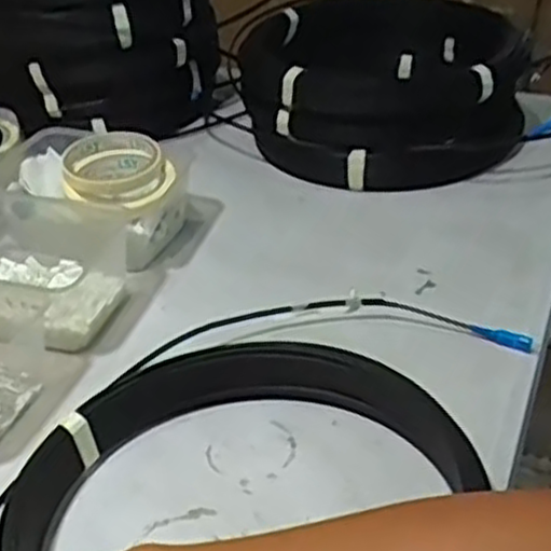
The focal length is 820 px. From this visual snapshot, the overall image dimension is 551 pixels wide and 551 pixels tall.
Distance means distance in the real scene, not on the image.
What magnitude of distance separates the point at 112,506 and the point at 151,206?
0.29 metres

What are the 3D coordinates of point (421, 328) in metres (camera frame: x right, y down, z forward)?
(0.110, 0.040, 0.619)

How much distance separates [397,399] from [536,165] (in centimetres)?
38.7

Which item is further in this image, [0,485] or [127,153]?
[127,153]

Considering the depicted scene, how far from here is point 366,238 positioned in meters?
0.70

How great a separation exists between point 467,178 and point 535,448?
0.80 meters

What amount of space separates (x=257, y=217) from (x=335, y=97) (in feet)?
0.43

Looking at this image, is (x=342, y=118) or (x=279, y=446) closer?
(x=279, y=446)

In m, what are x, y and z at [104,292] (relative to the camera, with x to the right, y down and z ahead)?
(-0.139, 0.014, 0.664)

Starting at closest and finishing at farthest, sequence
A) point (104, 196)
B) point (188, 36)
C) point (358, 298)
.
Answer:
point (358, 298) → point (104, 196) → point (188, 36)

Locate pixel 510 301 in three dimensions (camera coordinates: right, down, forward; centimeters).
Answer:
(19.7, 2.2, 68.8)

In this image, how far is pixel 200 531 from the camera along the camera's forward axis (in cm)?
49.3

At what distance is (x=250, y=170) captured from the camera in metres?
0.86

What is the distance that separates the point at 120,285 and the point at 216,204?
16.0 cm

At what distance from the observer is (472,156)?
792mm

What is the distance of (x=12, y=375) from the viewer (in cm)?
61.6

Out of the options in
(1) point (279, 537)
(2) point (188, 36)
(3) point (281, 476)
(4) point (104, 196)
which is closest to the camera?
(1) point (279, 537)

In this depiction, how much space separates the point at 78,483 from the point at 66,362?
125 millimetres

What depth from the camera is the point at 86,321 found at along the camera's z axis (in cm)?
63.7

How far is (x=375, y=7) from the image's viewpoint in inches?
37.45

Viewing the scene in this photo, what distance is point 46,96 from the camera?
87.0 centimetres

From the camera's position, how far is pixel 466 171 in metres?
0.80

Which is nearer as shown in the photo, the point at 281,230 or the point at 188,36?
the point at 281,230
